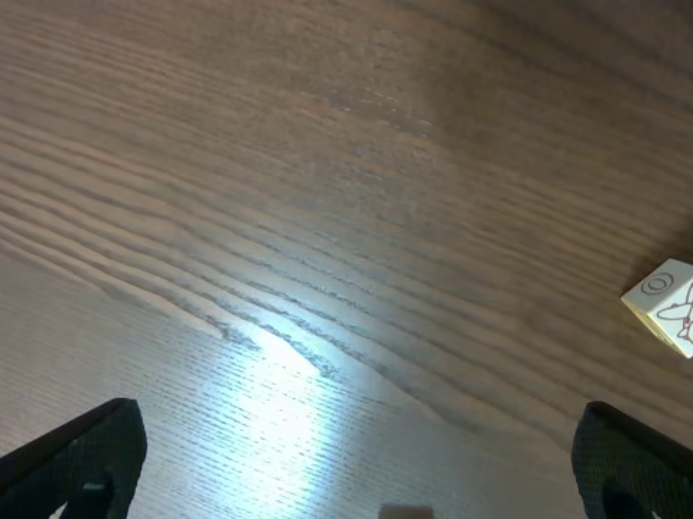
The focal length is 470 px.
Q1. Robot self-check: advance 300 millimeters in gripper direction; still short of the block? Yes or no?
A1. no

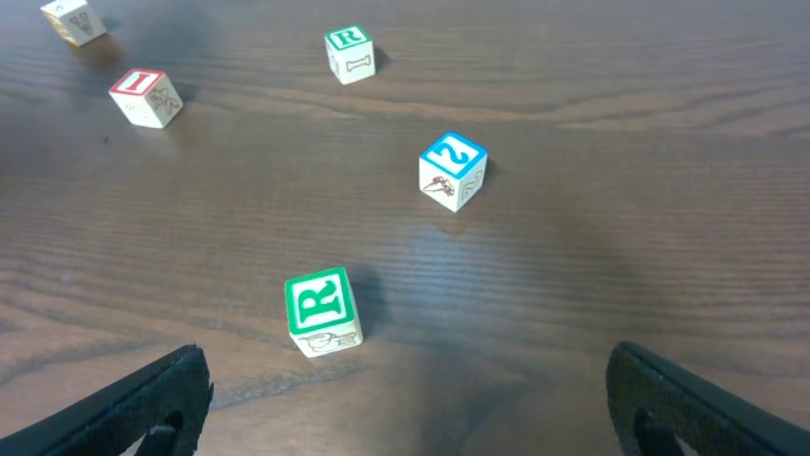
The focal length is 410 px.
Q2. Robot self-check: advance 40 millimeters in gripper direction; still short of the block seen at column 322, row 310? Yes or no?
A2. yes

